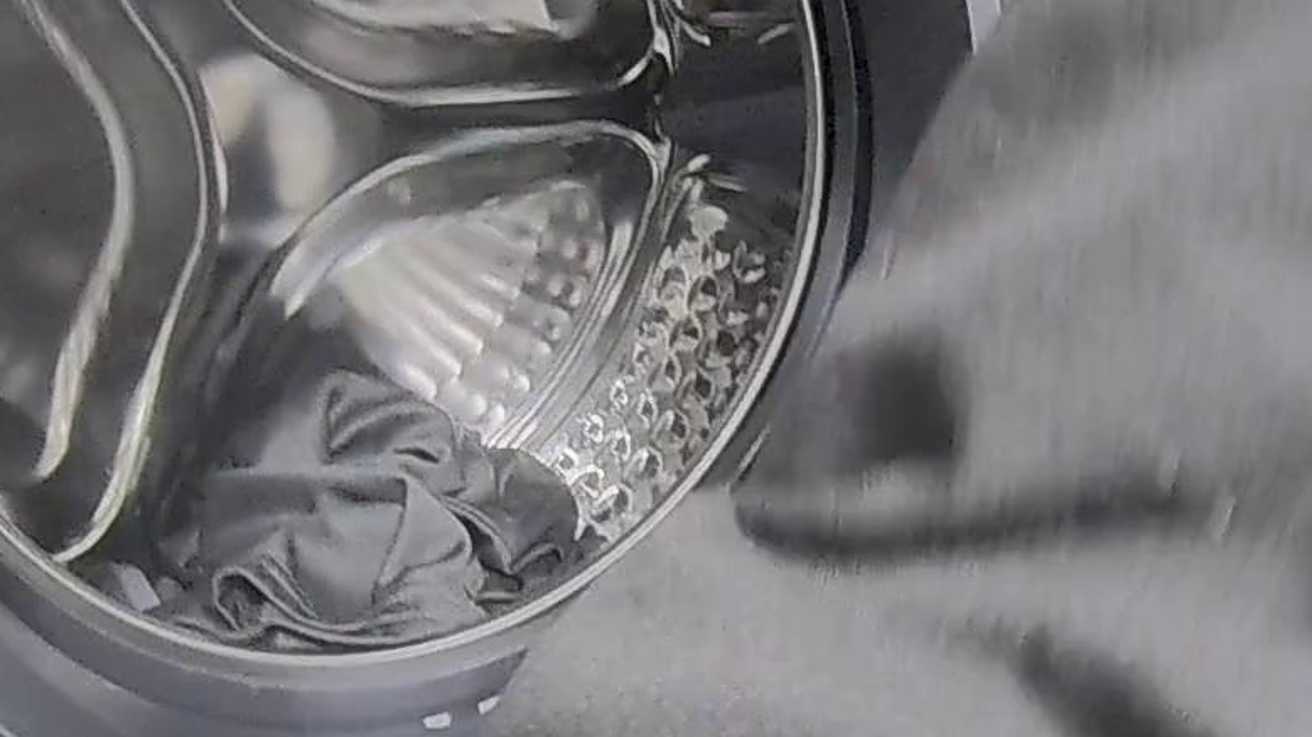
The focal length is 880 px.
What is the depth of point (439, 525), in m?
0.343
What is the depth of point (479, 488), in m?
0.444
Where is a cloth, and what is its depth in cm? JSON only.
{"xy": [360, 523], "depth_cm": 32.9}
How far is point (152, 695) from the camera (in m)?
0.216
